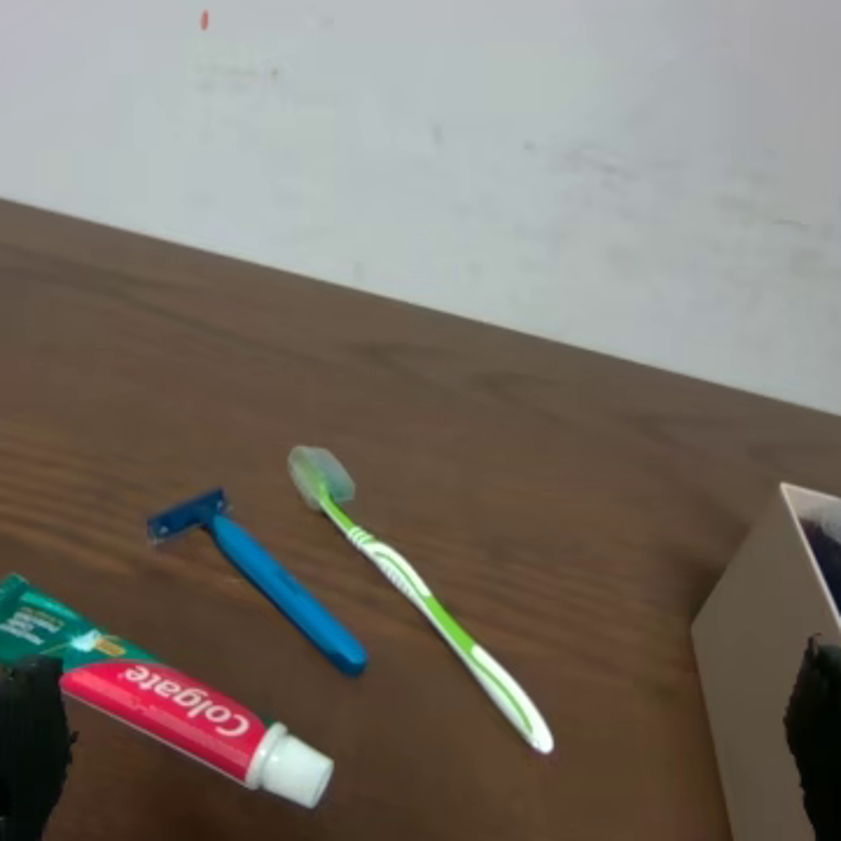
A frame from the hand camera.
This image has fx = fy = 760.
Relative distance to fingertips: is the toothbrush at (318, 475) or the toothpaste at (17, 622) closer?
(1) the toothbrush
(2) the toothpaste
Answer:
2
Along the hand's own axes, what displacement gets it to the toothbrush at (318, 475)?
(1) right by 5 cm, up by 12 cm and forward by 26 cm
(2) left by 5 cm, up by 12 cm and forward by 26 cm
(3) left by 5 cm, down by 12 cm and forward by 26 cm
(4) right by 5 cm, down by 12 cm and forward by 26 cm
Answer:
3
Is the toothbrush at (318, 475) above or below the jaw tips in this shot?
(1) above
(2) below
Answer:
1
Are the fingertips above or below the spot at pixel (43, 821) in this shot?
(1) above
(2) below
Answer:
1
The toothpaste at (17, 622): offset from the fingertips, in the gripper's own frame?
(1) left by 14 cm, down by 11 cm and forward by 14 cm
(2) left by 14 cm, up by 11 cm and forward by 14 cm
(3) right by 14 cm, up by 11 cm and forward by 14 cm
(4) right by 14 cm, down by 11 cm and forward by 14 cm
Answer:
1
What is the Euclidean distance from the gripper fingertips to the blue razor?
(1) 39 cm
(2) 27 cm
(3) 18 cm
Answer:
2
